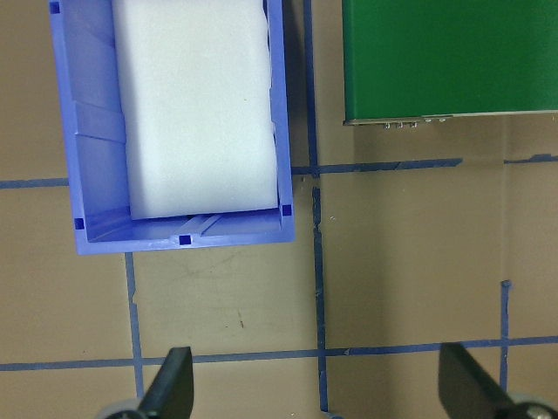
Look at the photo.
the camera and the spot at pixel (343, 282) more than 1000 mm apart?
1) Yes
2) No
=> 2) No
how far away is the spot at pixel (47, 24) from the camera in this shot
1) 969 mm
2) 239 mm
3) 1952 mm
4) 481 mm
=> 4) 481 mm
Estimate the camera's range to the spot at pixel (534, 378).
1) 1004 mm
2) 531 mm
3) 281 mm
=> 2) 531 mm
Is the spot at pixel (141, 273) out past 750 mm from the camera?
1) Yes
2) No
=> 2) No
Distance of the spot at pixel (344, 132) from the lens?
1) 495 mm
2) 230 mm
=> 1) 495 mm
